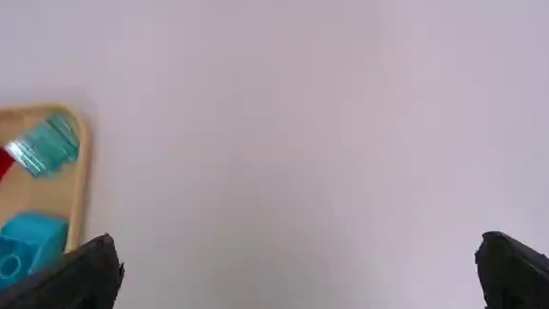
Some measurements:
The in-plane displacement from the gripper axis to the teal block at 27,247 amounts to 16 cm left and 9 cm down.
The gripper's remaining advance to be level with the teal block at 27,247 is 9 cm.
